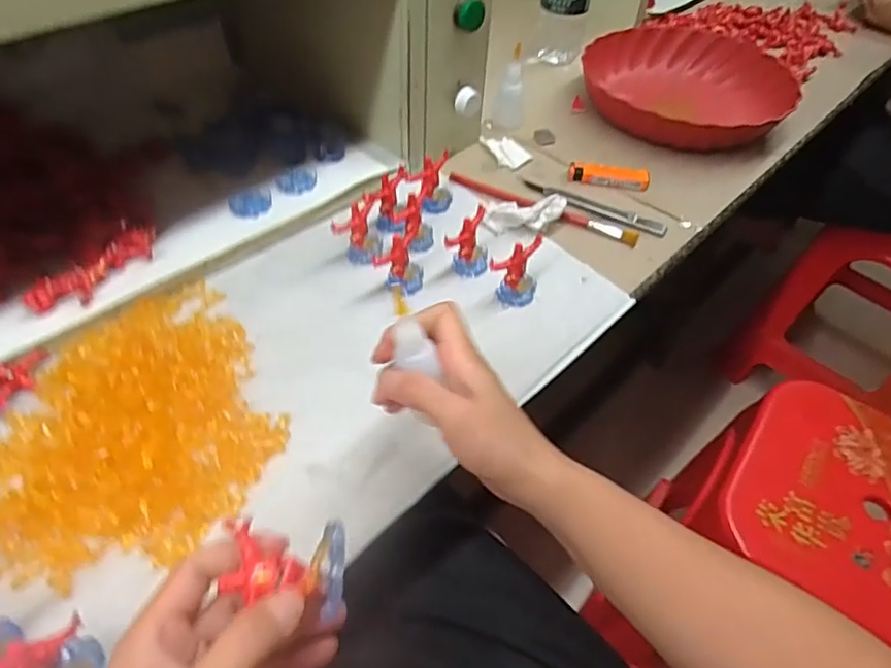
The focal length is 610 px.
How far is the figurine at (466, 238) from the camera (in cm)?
52.9
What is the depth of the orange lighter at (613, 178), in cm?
63.3
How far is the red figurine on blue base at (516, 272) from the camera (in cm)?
50.9
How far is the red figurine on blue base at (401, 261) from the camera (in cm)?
50.7
